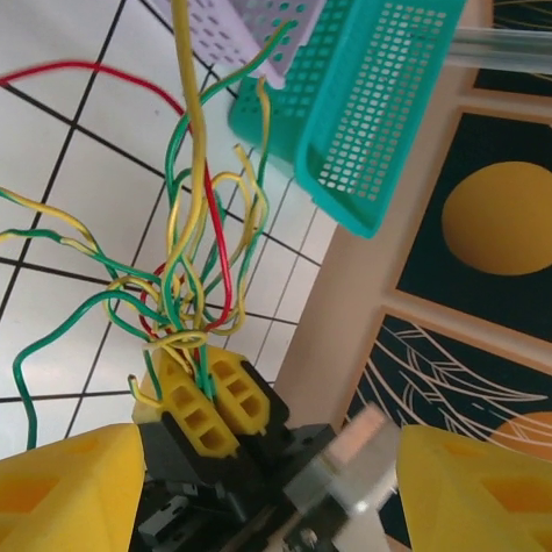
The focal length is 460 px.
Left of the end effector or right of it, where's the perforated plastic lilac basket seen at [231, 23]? left
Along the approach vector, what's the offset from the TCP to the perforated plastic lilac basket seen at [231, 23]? 9.9 in
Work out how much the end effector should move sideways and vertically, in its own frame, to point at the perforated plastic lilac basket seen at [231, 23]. left: 0.8 in and up: 3.4 in
